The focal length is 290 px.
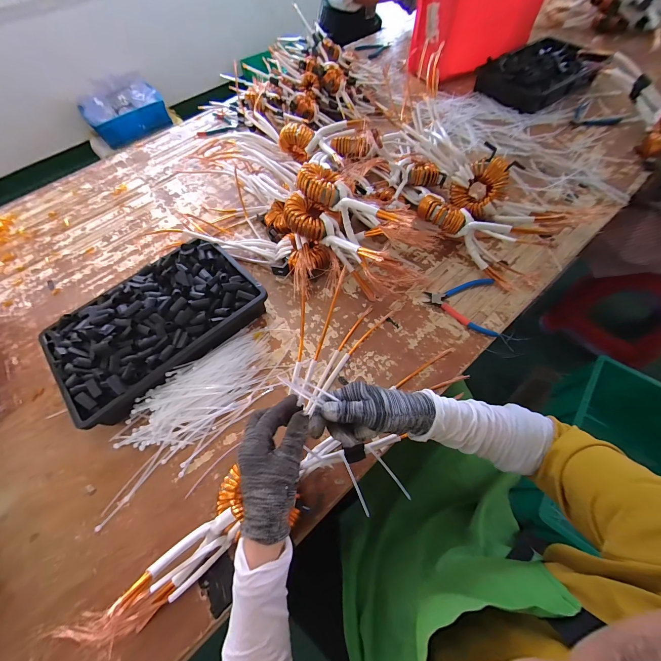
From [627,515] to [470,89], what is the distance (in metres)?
1.185

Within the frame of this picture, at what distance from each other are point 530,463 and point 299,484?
12.10 inches

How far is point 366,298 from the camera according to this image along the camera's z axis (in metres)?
0.596

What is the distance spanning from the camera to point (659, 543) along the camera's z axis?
8.88 inches

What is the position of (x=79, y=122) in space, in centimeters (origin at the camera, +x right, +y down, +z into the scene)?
(-172.5, -142.6, 197.4)

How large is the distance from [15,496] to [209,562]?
1.136 feet

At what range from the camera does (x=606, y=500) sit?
0.894 ft

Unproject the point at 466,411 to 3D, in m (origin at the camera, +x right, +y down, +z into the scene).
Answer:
(0.169, 0.100, 0.357)

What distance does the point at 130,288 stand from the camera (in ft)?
1.810

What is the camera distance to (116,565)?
406 millimetres

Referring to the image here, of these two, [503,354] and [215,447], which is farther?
[503,354]

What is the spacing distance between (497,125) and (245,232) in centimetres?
80.5

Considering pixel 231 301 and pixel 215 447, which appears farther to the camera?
pixel 231 301

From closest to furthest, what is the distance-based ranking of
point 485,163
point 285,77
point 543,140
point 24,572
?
point 24,572 < point 485,163 < point 543,140 < point 285,77

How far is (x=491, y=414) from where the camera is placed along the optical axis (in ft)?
1.211

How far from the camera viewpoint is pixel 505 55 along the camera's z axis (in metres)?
0.893

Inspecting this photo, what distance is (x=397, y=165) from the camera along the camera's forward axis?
65.9 cm

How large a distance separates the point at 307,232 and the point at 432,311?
0.959 feet

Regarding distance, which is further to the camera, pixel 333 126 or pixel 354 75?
pixel 354 75

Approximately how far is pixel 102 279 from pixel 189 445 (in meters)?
0.479

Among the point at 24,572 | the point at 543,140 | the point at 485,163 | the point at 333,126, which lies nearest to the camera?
the point at 24,572

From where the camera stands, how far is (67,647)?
36.6 centimetres

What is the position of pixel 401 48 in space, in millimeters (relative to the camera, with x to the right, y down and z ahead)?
(283, -1132, 1153)
